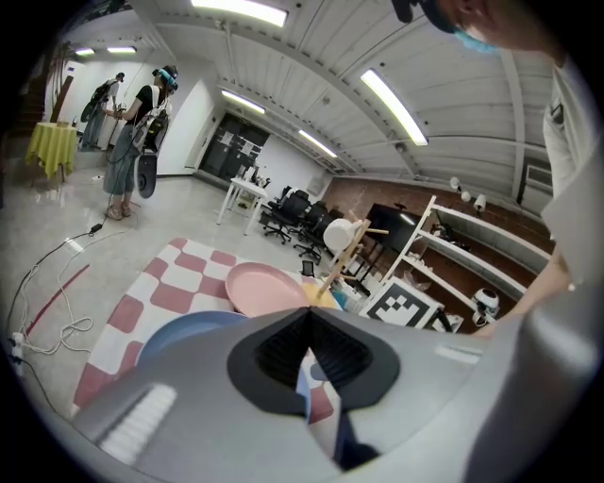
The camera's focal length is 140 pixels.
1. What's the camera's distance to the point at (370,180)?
374.7 cm
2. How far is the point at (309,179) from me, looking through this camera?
510.4 cm
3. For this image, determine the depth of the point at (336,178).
522.3 cm
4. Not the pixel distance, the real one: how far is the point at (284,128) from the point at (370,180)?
293.4 cm
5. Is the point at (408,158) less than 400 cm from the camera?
Yes
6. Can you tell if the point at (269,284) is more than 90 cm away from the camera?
No
